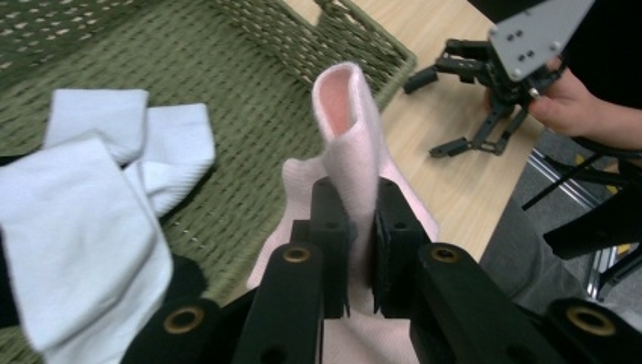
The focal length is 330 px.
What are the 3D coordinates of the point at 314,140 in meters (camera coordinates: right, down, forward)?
(-0.007, -0.042, 0.331)

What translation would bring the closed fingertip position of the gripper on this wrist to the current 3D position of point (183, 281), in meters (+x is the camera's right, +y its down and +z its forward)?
(-0.111, 0.066, 0.129)

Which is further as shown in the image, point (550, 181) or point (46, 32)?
point (550, 181)

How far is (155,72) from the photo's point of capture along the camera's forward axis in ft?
1.018

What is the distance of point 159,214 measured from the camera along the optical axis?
0.837 ft

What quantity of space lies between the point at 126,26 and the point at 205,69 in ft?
0.275

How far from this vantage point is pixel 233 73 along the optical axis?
1.091 ft

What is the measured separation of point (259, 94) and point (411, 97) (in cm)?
18.3

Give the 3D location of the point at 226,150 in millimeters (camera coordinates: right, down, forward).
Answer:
(-87, -29, 303)

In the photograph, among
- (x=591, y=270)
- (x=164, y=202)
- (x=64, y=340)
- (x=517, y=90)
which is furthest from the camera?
(x=591, y=270)

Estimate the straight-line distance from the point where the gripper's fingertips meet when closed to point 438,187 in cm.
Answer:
27.7

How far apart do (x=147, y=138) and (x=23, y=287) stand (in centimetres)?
13.0

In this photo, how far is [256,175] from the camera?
303 millimetres

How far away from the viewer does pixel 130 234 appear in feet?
0.760

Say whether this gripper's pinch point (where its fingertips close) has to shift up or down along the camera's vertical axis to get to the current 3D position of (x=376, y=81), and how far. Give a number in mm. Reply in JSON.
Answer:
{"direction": "up", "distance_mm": 95}

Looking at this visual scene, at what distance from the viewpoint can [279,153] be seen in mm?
316

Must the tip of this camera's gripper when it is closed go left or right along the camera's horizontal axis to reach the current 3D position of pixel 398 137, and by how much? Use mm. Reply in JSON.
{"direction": "right", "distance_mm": 78}

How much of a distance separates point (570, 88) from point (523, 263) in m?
0.227

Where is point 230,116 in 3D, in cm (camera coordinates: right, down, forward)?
(-8.7, -6.4, 31.6)

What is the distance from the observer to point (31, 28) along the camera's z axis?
10.24 inches

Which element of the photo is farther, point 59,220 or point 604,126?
point 604,126

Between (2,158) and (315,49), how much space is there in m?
0.265

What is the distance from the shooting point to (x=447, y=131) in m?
0.393

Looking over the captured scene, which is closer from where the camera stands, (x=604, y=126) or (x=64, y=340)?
(x=64, y=340)

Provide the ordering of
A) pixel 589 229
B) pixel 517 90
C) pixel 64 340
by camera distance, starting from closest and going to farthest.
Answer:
pixel 64 340, pixel 517 90, pixel 589 229

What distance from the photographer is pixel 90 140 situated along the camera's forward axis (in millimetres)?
245

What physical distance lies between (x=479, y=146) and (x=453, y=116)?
78mm
